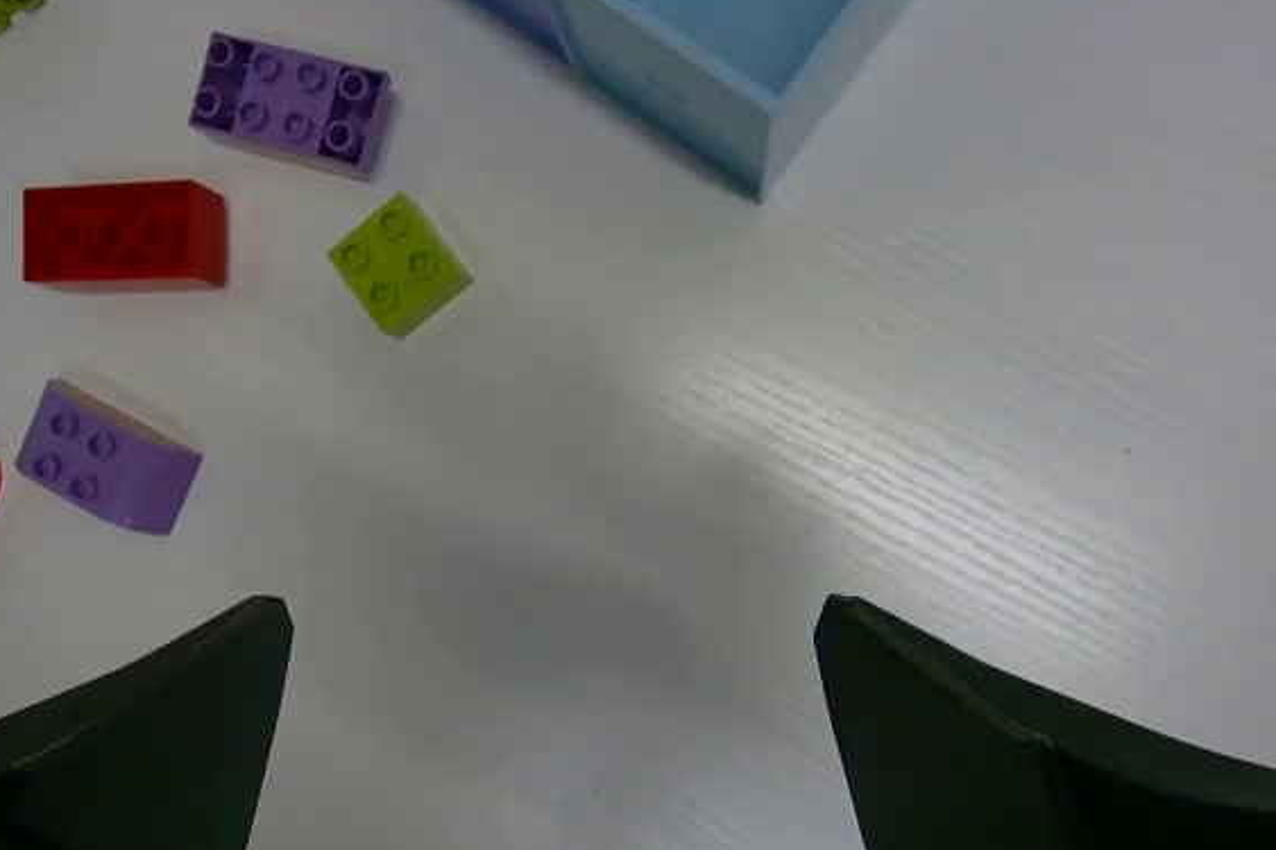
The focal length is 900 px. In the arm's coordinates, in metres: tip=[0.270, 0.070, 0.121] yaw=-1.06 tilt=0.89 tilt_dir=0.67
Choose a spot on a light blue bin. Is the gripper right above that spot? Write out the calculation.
Light blue bin: at (735, 28)
Going straight down, the gripper lands at: (637, 565)
Gap right in the picture: about 0.033 m
Gap up in the picture: about 0.165 m
Picture right, in the arm's axes = (cos(yaw), sin(yaw)) = (cos(-1.06), sin(-1.06)) = (0.489, -0.872)
Picture up, in the arm's axes = (-sin(yaw), cos(yaw)) = (0.872, 0.489)
Move = gap right * picture right + gap up * picture up = 0.033 * (0.489, -0.872) + 0.165 * (0.872, 0.489) = (0.160, 0.052) m
Goal = tip + move = (0.270, 0.070) + (0.160, 0.052) = (0.430, 0.122) m
Distance to move = sqrt(0.160^2 + 0.052^2) = 0.168 m
Lined up (within 0.02 m)? 0.168 >= 0.02, so no
